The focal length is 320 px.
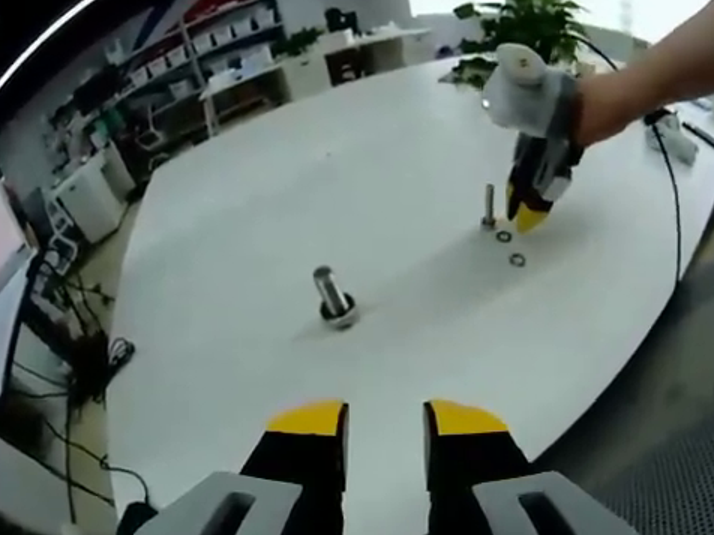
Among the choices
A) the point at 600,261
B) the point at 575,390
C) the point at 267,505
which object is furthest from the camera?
the point at 600,261

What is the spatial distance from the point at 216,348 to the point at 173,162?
89.2 cm

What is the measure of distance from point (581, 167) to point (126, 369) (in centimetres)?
75.9

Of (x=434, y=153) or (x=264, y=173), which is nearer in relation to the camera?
(x=434, y=153)

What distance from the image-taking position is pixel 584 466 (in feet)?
0.53

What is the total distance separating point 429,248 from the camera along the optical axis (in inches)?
14.30

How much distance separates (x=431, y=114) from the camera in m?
0.66

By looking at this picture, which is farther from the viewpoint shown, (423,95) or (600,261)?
(423,95)

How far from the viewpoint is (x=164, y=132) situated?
3.77 m

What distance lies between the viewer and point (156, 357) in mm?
341

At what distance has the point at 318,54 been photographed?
93.44 inches

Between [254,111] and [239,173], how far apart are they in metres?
3.79

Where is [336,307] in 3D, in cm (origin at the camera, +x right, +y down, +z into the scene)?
(-1.9, 3.8, 30.0)

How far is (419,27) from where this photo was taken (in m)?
3.17

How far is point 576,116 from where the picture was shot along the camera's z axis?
0.20m

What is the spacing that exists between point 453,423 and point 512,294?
24.1cm

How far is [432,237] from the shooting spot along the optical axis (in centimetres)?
37.4

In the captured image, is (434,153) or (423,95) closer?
(434,153)

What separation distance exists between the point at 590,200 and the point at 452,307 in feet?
0.91

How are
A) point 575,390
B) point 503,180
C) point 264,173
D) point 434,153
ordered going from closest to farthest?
point 575,390, point 503,180, point 434,153, point 264,173

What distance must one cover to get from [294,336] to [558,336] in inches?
10.26

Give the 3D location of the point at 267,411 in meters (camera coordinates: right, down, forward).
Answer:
(-0.085, 0.133, 0.267)

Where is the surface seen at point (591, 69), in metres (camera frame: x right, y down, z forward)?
(0.724, -0.628, 0.646)
